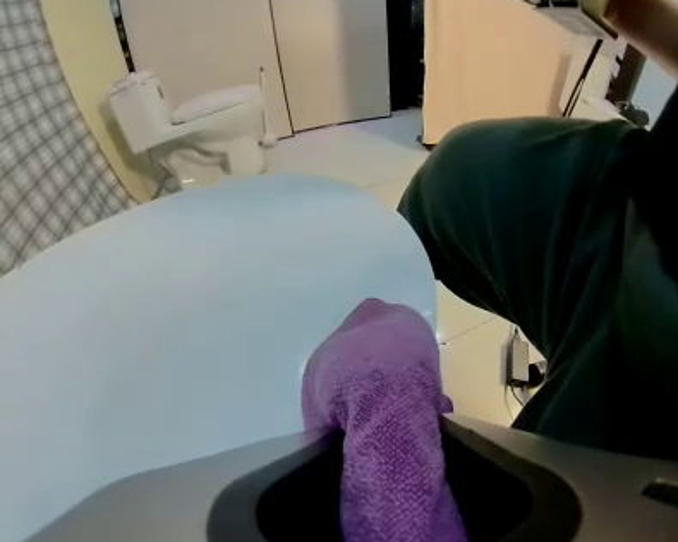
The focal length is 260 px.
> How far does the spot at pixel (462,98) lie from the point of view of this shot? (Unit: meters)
1.170 m
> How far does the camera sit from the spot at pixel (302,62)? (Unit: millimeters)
1457 mm
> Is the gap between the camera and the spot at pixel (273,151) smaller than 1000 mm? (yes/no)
no
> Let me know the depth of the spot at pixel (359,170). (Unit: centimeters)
125.8 cm
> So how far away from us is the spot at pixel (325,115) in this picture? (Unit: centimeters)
170.8 cm
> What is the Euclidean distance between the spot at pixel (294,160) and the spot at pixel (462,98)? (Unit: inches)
38.7 in
